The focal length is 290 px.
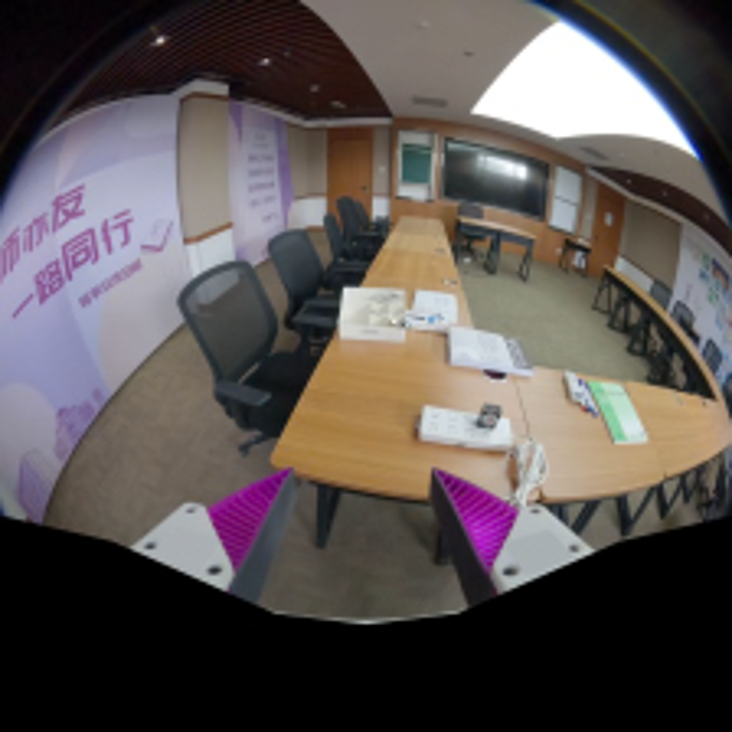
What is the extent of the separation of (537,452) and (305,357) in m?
1.172

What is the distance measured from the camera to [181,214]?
6.227 feet

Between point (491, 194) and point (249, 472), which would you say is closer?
point (249, 472)

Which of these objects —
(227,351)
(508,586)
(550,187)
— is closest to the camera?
(508,586)

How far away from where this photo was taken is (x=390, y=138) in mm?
4270

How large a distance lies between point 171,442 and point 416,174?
5.684 metres

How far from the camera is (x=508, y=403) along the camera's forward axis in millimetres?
716

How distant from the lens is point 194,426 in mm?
1497

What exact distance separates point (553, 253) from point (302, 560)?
21.470 feet

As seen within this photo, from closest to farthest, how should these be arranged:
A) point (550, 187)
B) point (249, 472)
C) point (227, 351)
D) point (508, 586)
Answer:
1. point (508, 586)
2. point (227, 351)
3. point (249, 472)
4. point (550, 187)

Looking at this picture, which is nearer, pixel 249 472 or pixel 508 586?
pixel 508 586

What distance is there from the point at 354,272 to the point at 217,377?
1427 mm

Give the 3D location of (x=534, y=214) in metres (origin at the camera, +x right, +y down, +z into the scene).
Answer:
(3.384, -3.043, 4.413)

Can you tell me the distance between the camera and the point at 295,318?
4.438ft

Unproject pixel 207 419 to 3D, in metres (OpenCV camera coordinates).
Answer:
(-0.983, 0.340, 1.552)

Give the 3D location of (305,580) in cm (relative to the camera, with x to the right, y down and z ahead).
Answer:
(-25.1, 88.5, 90.4)

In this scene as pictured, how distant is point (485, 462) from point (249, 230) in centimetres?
386.3

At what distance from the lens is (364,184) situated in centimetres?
496.9

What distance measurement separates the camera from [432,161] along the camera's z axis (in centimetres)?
435.4

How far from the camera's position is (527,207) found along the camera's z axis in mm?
4386

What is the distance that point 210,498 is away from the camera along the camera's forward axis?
1145 millimetres

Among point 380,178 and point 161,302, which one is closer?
point 161,302

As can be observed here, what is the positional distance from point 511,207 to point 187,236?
5.484 m
